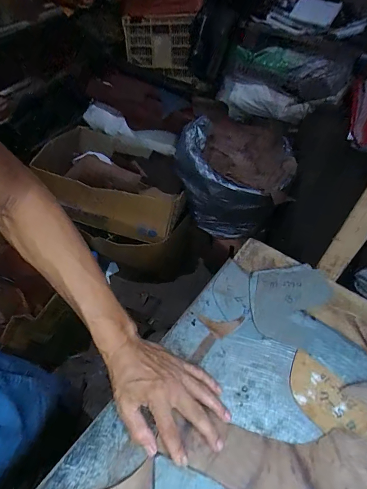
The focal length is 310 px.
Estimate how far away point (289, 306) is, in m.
0.48
